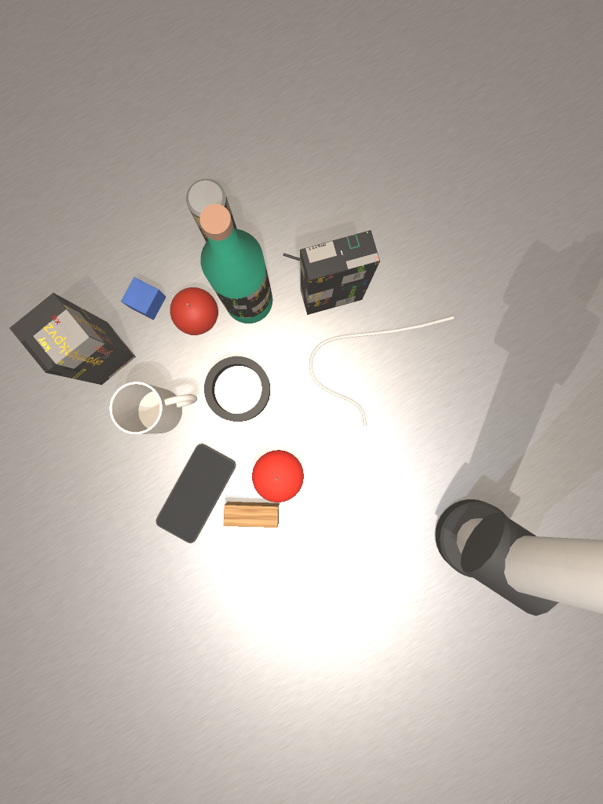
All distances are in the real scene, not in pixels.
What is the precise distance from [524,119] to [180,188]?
0.56 meters

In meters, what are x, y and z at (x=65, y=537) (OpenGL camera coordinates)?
(-0.364, -0.209, -0.759)

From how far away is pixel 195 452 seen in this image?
75.7cm

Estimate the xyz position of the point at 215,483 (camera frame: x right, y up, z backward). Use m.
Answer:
(-0.132, -0.125, -0.754)

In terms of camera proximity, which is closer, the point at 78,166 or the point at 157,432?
the point at 157,432

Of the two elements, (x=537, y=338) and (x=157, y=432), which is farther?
(x=537, y=338)

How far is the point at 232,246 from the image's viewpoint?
0.52m

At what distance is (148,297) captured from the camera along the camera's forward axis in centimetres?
73.6

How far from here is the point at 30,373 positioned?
0.77 metres

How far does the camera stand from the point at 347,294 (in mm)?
718

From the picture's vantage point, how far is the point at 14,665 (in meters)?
0.75

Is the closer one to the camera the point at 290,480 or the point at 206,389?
the point at 290,480

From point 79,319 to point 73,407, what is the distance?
0.20 m

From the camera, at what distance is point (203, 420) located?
0.77 metres

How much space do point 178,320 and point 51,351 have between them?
182 millimetres

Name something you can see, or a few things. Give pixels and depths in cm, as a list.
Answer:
- mug (144, 408): 76.5 cm

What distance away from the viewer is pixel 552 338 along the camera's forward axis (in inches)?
30.48

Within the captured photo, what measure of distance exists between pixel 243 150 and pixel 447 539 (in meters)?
0.68
